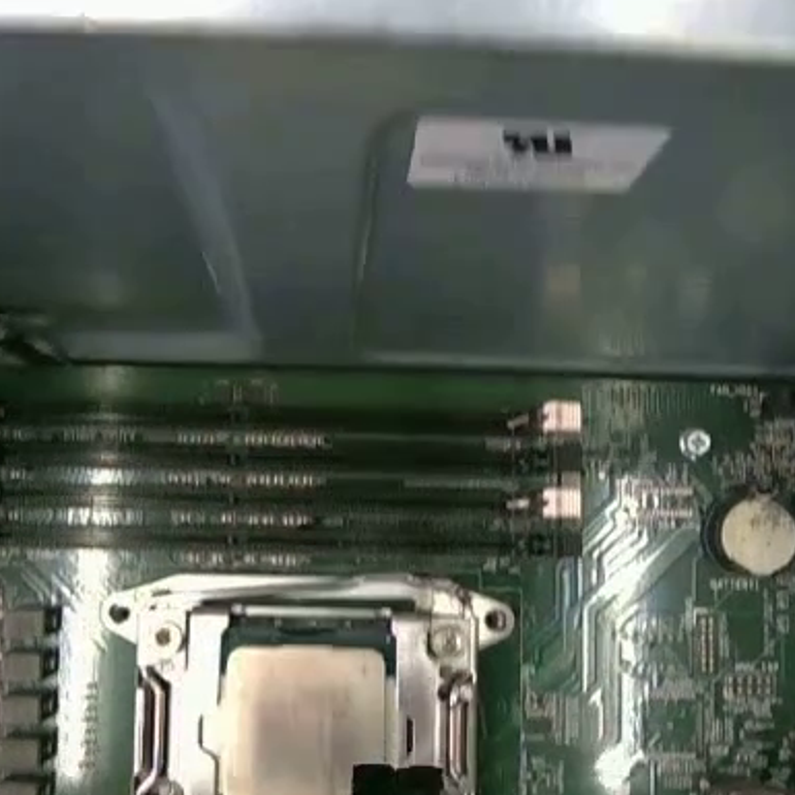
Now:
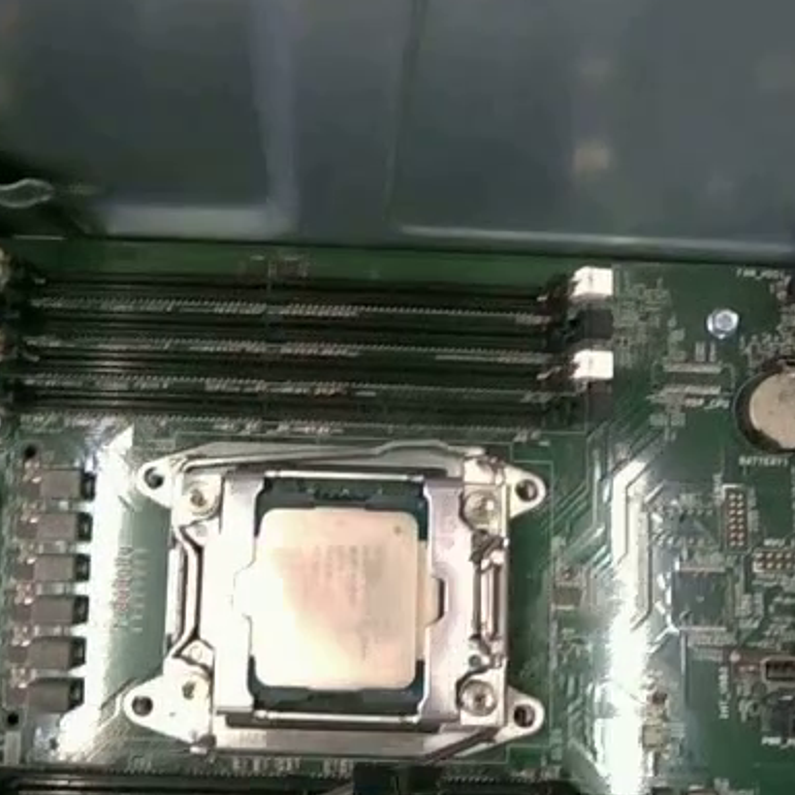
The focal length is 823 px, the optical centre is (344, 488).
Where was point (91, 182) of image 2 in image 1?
[49, 313]
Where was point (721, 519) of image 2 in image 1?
[692, 644]
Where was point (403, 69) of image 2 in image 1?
[357, 256]
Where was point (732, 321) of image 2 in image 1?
[704, 442]
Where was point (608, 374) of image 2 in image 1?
[576, 512]
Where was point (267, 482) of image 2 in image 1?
[233, 618]
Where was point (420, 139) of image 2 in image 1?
[380, 299]
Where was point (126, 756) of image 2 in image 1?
out of view
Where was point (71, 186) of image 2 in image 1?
[28, 318]
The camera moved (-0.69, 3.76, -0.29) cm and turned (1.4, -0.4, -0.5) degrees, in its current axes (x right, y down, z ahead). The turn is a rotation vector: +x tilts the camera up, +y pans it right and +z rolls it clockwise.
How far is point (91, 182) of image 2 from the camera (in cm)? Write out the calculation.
Same point in image 1: (49, 313)
Lens distortion: small
With the camera's turn undone = (49, 313) rotated by (-1.4, 0.4, 0.5) degrees = (58, 332)
Disparity in y = 332 - 182 = 150 px
Pixels from centre = 332 - 488 = -156 px
Depth = (focal length * move down - pixels from centre * move ahead) / disparity = (823 * 3.76 - (-156) * (-0.29)) / 150 = (3094.48 - 45.24) / 150 = 3049.24 / 150 = 20.3 cm
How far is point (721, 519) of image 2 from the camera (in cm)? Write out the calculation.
Same point in image 1: (692, 644)
Lens distortion: small
With the camera's turn undone = (692, 644) rotated by (-1.4, 0.4, 0.5) degrees = (699, 669)
Disparity in y = 669 - 519 = 150 px
Pixels from centre = 669 - 488 = 181 px
Depth = (focal length * move down - pixels from centre * move ahead) / disparity = (823 * 3.76 - 181 * (-0.29)) / 150 = (3094.48 - (-52.49)) / 150 = 3146.97 / 150 = 21.0 cm
